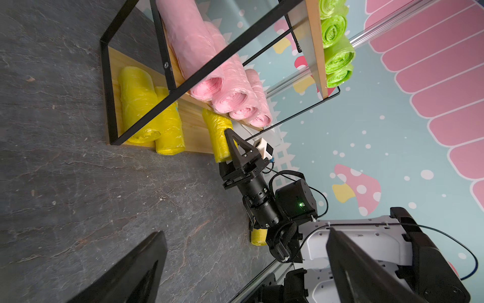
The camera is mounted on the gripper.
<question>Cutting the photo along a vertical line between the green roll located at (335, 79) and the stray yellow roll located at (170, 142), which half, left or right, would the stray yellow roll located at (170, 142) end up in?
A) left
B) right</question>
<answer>A</answer>
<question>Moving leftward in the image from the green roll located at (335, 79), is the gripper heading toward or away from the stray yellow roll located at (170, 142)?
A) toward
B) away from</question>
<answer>A</answer>
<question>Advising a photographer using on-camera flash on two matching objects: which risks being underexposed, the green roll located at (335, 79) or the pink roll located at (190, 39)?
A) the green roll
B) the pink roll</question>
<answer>A</answer>
